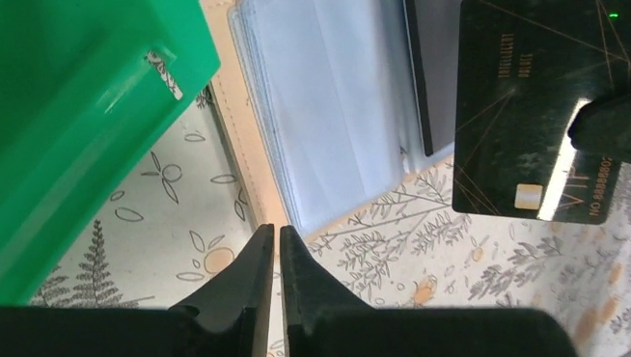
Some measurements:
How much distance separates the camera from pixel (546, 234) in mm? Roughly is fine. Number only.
308

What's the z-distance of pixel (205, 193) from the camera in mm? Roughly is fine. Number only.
154

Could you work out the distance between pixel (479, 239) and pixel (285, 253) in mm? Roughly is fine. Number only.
185

